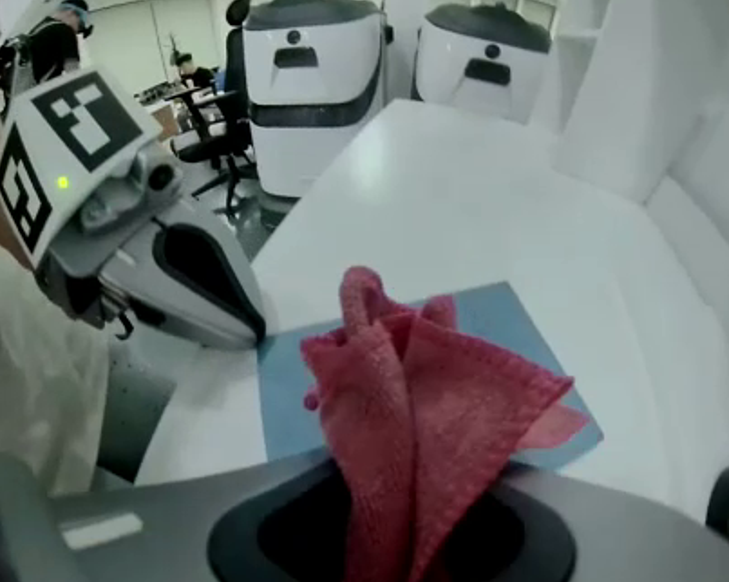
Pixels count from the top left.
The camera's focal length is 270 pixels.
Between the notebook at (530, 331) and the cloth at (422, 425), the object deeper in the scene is the notebook.
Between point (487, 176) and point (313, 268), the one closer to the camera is point (313, 268).
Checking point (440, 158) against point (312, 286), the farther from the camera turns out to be point (440, 158).
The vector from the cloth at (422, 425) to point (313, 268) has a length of 19.3 cm.
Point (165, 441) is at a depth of 15.0 cm.
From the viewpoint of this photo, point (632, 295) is 22.6 cm away.
